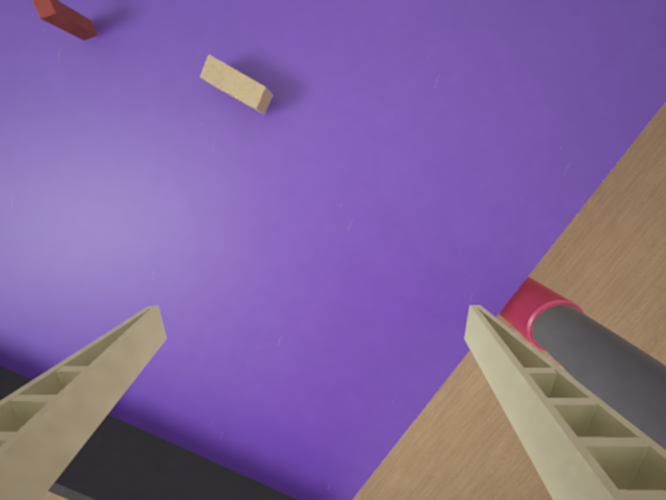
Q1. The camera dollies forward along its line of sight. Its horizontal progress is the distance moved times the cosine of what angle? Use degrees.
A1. 75

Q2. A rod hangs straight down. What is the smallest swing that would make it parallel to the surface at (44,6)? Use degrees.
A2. 90

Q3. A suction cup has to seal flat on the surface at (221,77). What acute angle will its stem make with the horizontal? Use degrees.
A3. 90

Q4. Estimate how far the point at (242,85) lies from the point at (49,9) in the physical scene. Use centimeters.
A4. 22

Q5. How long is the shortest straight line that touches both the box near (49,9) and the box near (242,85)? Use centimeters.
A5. 16

